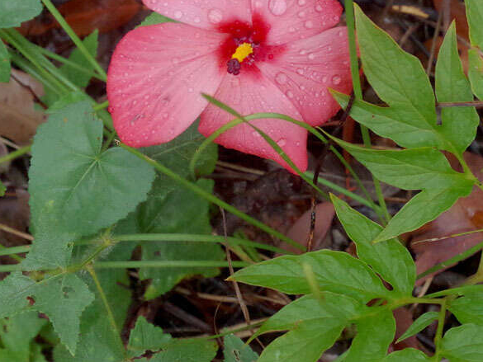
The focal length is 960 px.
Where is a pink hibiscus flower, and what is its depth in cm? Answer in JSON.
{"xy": [230, 46], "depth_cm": 34.0}
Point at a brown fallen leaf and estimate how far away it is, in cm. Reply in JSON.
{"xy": [0, 105], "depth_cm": 41.8}
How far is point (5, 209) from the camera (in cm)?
43.2
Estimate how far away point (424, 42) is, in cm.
41.8
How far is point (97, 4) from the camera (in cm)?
43.1
